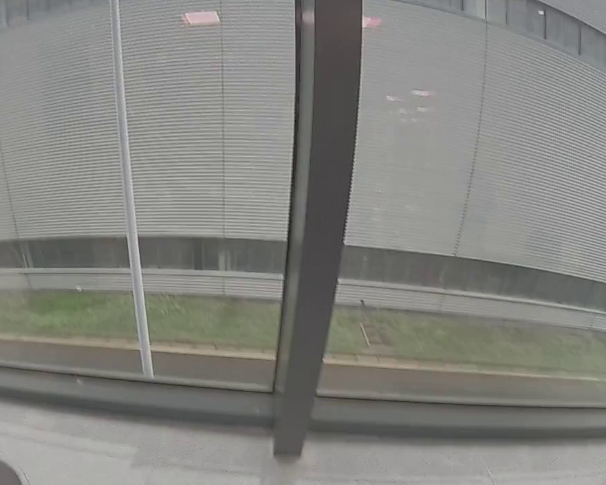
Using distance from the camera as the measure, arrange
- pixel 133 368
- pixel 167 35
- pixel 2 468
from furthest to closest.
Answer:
pixel 133 368 → pixel 167 35 → pixel 2 468

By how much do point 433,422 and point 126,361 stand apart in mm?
787

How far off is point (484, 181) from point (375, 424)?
576 mm

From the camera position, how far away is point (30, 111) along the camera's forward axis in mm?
602

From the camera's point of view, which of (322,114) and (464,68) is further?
(464,68)

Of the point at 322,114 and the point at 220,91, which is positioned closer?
the point at 322,114

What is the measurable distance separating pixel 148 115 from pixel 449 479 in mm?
990

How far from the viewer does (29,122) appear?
0.606 m

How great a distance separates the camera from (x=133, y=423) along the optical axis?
70.8 centimetres

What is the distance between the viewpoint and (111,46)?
1.973 ft

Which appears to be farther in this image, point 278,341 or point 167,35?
point 278,341

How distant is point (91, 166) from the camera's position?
65.3 cm

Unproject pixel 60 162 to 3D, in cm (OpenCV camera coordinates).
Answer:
(-47.8, -19.6, 63.9)

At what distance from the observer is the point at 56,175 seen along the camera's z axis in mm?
644

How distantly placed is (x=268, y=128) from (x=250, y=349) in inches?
18.68

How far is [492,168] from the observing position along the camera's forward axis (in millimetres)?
746

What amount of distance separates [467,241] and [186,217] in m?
0.584

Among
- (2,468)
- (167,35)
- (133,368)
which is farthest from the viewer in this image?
(133,368)

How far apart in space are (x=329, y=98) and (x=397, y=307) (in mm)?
470

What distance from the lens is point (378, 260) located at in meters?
0.770

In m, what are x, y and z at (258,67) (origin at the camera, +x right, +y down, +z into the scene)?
(-0.065, -0.319, 0.651)

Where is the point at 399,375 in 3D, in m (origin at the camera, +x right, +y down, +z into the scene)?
(0.247, 0.306, 0.851)

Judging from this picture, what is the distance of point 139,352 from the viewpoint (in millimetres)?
776
